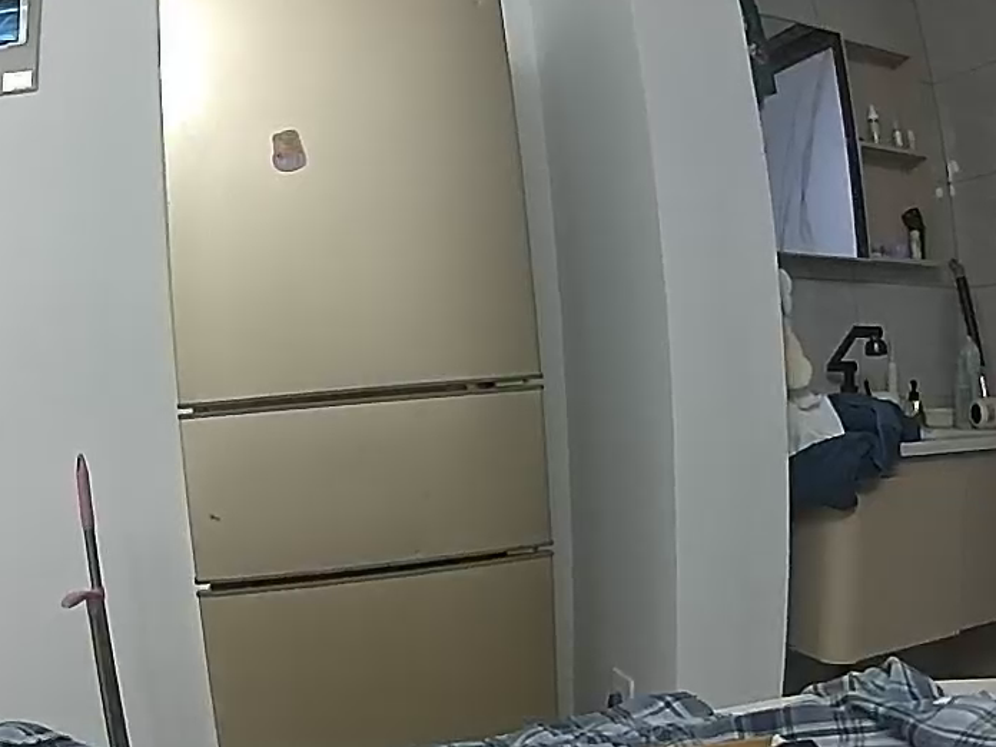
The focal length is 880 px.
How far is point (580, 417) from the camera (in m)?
1.771
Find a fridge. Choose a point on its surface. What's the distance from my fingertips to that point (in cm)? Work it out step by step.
Where the fingertips would meet: at (382, 719), depth ≈ 13.1 cm
Fridge: at (339, 135), depth ≈ 118.8 cm
Forward = object depth - fingertip depth = 118.8 - 13.1 = 105.7 cm
Right of the fingertips ≈ -6.3 cm
Down from the fingertips ≈ -54.2 cm
Total distance = sqrt(forward^2 + right^2 + down^2) = sqrt(105.7^2 + (-6.3)^2 + (-54.2)^2) = 119.0 cm
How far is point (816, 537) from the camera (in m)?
1.509
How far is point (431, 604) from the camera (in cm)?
127.4
